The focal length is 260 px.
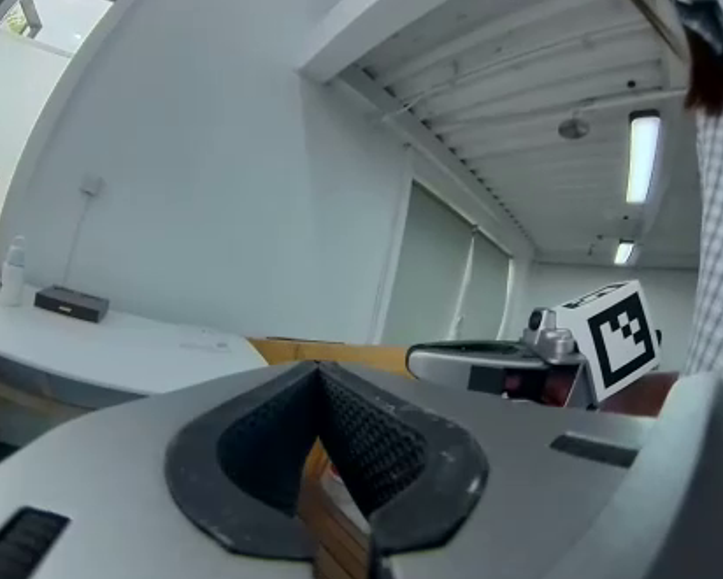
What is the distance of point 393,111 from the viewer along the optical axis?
5.565 feet

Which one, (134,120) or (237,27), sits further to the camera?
(237,27)

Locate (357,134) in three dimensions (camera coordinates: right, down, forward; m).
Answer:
(0.000, -1.088, 1.665)

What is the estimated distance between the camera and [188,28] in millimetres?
765

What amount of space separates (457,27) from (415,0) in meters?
0.452

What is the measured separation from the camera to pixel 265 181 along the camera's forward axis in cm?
128.2

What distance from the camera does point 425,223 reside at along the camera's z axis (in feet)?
8.764

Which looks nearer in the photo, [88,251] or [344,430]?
[344,430]

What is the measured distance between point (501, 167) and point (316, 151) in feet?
6.623

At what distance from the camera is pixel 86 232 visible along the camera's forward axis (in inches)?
29.42

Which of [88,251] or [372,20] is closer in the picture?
[88,251]

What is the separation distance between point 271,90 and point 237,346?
4.573 ft

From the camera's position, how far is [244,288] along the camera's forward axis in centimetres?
132.1

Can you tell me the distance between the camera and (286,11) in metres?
1.093

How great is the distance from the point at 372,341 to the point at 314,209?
3.570 feet

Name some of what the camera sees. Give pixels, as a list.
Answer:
- bottle (11, 269)

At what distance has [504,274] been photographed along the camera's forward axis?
177.71 inches

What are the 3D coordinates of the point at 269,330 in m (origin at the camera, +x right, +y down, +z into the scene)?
(-0.518, 0.249, 1.468)
